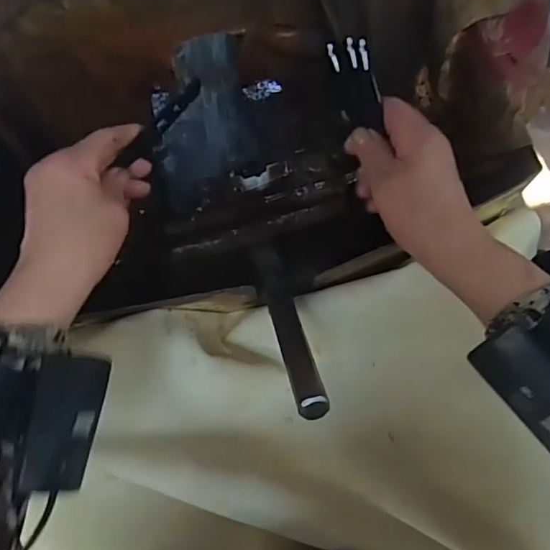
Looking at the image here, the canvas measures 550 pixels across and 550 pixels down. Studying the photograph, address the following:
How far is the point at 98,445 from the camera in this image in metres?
0.357

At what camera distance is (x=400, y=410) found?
40.0 centimetres

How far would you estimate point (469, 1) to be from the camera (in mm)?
428

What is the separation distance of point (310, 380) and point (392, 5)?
339mm

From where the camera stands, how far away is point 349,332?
0.418 meters

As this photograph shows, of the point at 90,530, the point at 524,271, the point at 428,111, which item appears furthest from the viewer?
the point at 428,111

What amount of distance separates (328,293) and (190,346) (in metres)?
0.117

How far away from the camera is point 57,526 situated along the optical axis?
0.374 m

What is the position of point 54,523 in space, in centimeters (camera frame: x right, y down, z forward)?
(-15.6, 17.6, 37.7)

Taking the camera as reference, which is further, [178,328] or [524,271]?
[178,328]

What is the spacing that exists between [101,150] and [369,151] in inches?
7.05

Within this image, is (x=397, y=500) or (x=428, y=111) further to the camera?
(x=428, y=111)

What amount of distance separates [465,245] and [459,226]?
0.038 feet

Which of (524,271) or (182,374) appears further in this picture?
(182,374)

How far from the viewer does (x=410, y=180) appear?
32.0 centimetres

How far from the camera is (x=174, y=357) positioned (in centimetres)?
39.3

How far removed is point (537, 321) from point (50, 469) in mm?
266

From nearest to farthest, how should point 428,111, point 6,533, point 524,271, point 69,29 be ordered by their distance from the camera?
point 6,533, point 524,271, point 69,29, point 428,111

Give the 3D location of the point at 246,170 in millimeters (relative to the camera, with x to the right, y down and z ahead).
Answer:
(-25, -92, 460)

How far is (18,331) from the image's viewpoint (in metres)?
0.285

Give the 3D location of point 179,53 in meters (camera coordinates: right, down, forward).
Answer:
(-0.084, -0.195, 0.458)

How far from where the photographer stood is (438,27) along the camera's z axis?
45.5cm
